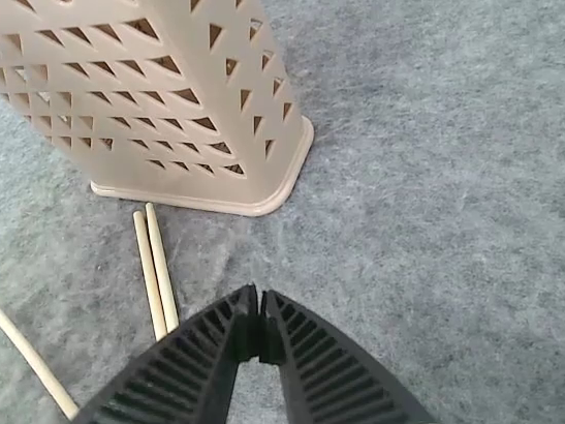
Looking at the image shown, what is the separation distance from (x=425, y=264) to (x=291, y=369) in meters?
0.118

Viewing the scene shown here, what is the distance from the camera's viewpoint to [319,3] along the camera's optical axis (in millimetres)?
336

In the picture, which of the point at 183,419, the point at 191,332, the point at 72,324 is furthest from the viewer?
the point at 72,324

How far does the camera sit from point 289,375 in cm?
9.4

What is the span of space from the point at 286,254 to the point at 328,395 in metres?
0.135

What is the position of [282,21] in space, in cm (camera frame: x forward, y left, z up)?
(33.7, 0.0, 13.7)

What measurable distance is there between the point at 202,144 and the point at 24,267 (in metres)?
0.146

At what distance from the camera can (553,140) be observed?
0.212m

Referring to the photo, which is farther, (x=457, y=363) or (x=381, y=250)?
(x=381, y=250)

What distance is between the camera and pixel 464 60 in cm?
25.8

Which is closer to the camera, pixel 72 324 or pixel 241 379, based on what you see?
pixel 241 379

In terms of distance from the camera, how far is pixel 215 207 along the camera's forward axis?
249 millimetres

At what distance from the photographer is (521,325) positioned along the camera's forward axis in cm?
17.3

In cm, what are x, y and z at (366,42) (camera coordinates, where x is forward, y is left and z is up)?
(29.5, -5.3, 10.7)

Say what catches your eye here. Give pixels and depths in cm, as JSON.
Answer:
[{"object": "basket", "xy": [157, 90], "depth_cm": 18.5}]

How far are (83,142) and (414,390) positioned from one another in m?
0.199

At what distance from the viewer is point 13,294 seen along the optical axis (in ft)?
0.863

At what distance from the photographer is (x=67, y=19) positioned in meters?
0.169
